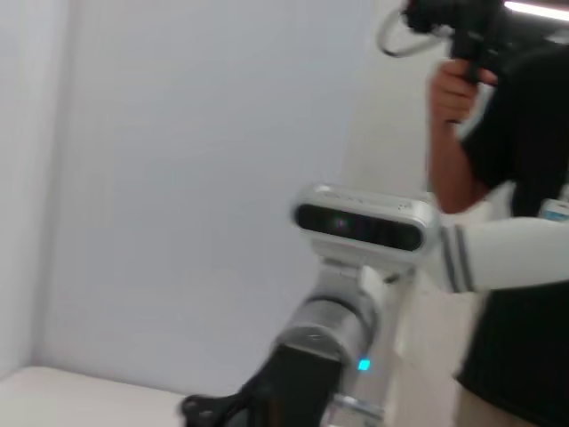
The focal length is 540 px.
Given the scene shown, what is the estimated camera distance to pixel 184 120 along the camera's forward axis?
2.352 feet

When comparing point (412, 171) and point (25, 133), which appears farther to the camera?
point (412, 171)

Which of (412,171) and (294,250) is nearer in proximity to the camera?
(294,250)

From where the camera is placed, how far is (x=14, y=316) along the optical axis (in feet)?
2.238

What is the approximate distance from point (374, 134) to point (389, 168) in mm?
107

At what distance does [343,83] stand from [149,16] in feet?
0.869

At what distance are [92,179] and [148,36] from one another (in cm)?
20.2

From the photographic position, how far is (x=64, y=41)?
68.4 centimetres

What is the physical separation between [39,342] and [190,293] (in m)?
0.216

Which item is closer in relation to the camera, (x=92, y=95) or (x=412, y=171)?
(x=92, y=95)

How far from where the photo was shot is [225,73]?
2.331 feet

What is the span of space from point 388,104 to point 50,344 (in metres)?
1.130

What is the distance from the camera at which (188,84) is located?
0.713m

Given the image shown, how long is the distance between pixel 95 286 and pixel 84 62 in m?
0.296

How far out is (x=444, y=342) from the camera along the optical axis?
1.552 metres

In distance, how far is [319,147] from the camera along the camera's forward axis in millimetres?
713

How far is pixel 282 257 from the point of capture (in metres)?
0.727

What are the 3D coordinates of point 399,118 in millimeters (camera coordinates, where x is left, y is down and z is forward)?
(-345, -277, 1550)

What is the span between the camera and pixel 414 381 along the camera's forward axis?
162.7 cm

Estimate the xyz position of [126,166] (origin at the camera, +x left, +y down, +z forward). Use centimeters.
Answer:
(20.2, -6.5, 72.3)

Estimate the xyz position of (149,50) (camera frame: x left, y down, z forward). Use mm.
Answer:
(167, -216, 709)
